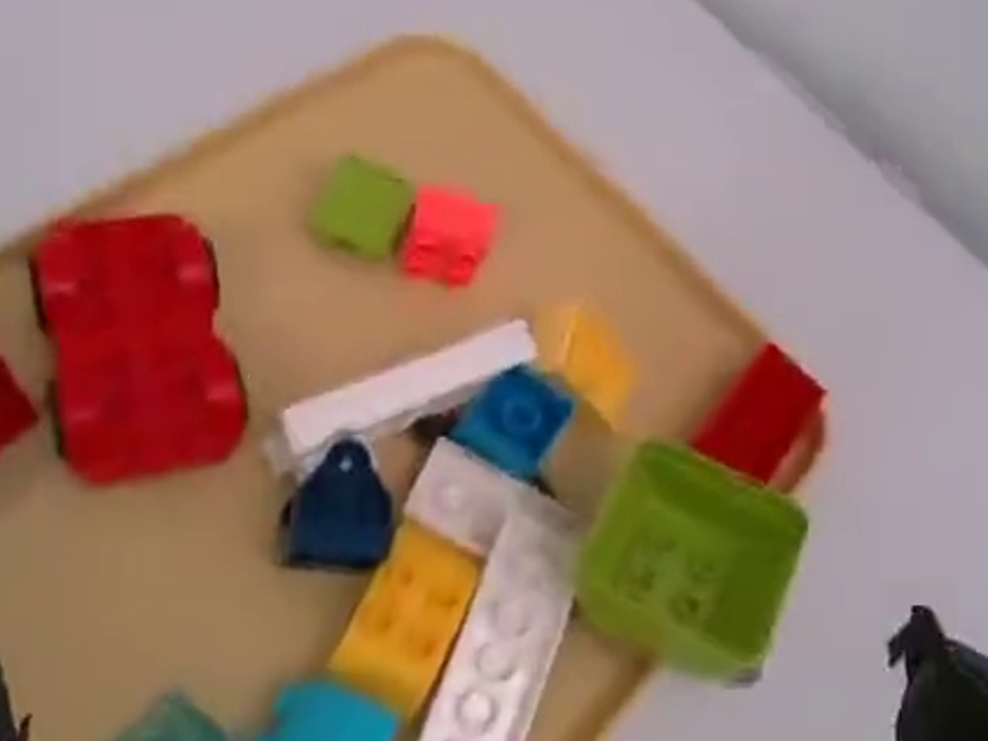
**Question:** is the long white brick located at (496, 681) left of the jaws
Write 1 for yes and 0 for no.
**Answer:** 0

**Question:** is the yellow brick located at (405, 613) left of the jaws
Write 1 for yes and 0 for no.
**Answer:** 1

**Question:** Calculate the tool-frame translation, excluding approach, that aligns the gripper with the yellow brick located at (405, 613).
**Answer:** left 1.7 centimetres, then down 13.0 centimetres

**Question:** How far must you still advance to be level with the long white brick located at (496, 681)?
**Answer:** about 14.9 centimetres

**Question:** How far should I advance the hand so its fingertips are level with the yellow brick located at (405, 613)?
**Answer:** about 15.9 centimetres

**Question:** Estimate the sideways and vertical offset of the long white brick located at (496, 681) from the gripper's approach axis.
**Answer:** right 1.3 centimetres, then down 15.0 centimetres

